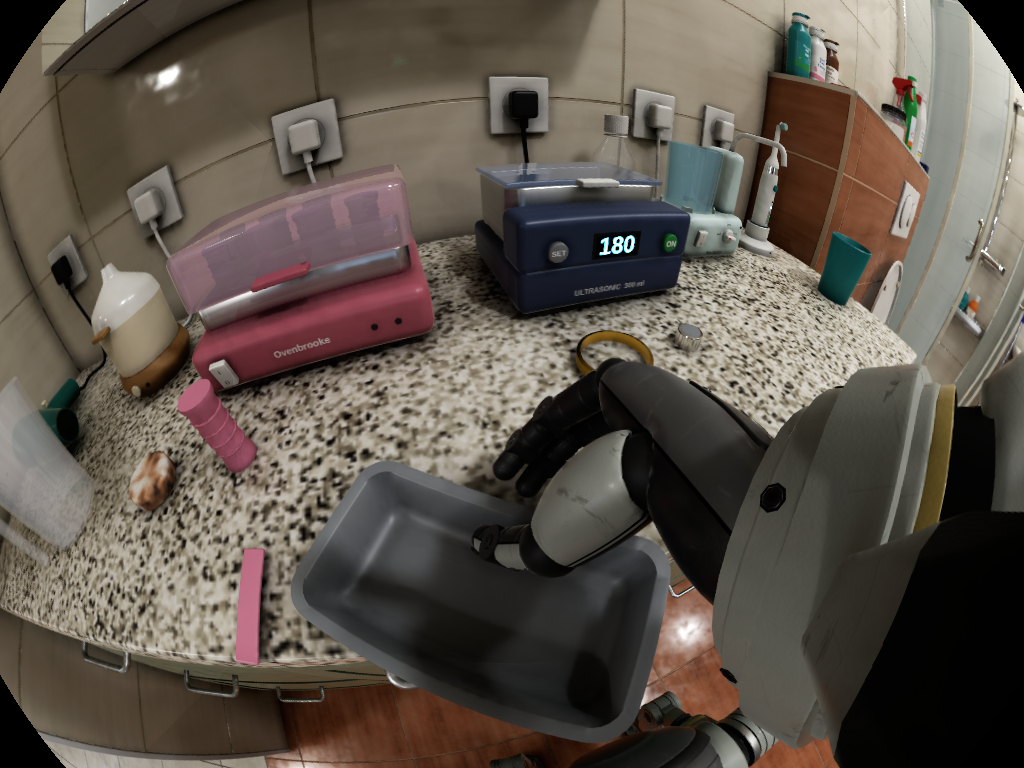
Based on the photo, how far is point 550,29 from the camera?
0.305m

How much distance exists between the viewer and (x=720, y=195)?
397 mm

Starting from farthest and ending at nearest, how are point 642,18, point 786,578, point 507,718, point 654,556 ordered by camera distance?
point 642,18 > point 654,556 > point 507,718 > point 786,578

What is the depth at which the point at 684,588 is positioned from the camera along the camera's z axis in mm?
840

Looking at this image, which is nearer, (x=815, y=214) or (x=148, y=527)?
(x=148, y=527)

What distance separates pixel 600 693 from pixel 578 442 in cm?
11.7

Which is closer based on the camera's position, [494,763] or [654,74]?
[654,74]

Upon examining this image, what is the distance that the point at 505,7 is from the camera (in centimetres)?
27.1

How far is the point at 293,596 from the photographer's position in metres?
0.119

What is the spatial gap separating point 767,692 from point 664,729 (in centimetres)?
54.3

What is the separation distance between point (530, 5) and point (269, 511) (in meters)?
0.612

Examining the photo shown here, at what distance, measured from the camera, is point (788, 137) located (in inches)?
16.64

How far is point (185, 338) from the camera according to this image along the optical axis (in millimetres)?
295

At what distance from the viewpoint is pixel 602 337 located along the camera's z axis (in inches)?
11.45

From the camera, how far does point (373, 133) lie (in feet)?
1.145

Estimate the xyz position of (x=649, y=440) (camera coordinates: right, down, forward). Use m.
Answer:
(0.030, 0.013, 0.074)

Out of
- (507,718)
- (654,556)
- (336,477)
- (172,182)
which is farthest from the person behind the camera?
(172,182)

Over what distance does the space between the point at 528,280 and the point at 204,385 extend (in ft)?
0.847

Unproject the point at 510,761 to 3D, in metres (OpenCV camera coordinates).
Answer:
(-0.003, 0.742, 0.412)

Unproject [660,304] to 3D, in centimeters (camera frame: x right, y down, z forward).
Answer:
(15.3, -8.2, 33.8)

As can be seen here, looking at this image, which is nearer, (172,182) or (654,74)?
(172,182)

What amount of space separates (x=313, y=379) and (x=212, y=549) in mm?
162

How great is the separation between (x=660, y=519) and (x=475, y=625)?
124 mm
